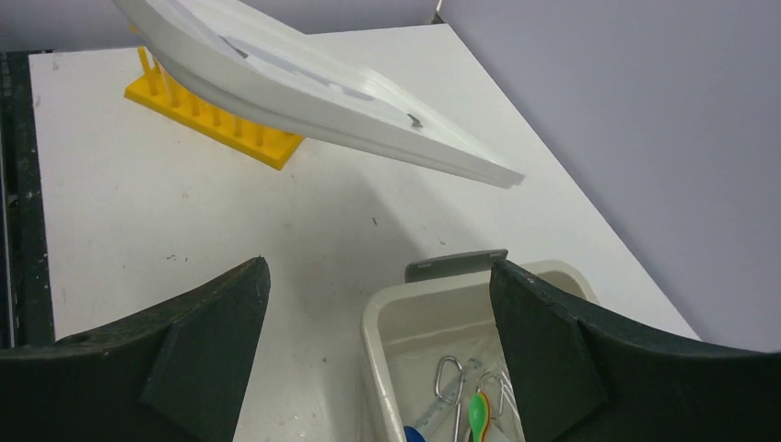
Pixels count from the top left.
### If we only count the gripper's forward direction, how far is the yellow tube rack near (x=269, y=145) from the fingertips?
About 33.7 centimeters, forward only.

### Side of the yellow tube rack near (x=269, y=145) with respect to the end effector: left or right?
Should be left.

